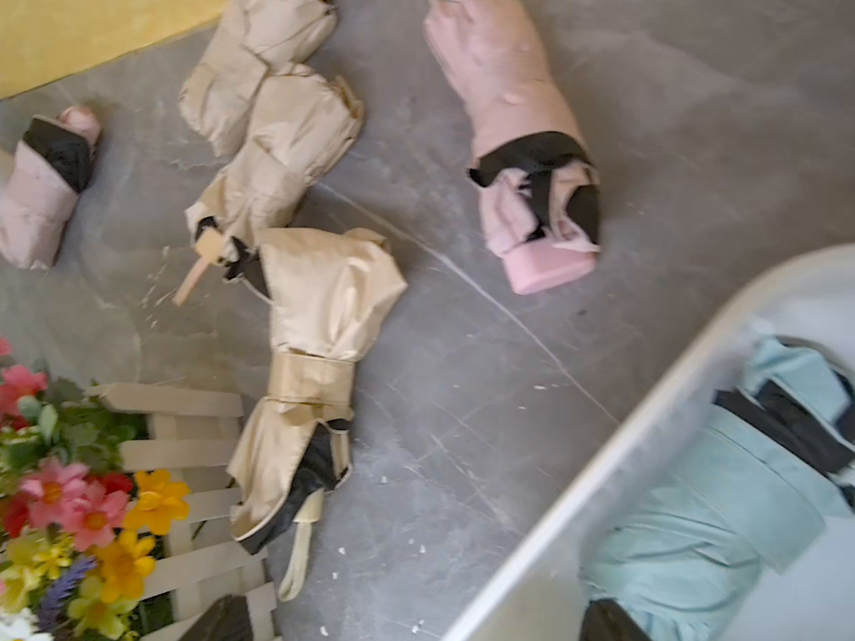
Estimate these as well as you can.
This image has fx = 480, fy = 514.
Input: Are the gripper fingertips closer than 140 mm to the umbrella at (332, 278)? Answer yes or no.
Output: No
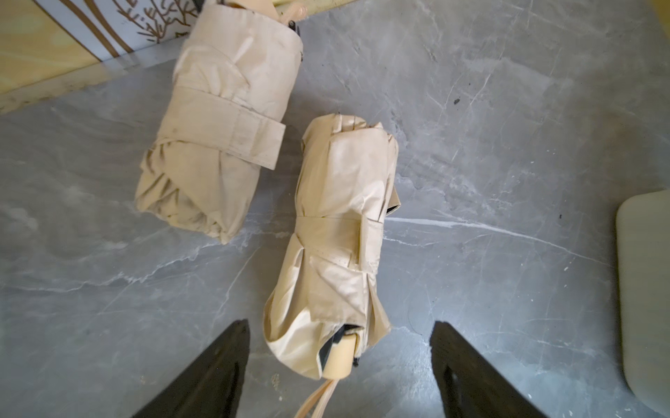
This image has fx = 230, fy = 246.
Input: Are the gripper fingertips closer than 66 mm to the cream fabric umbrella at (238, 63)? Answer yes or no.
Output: No
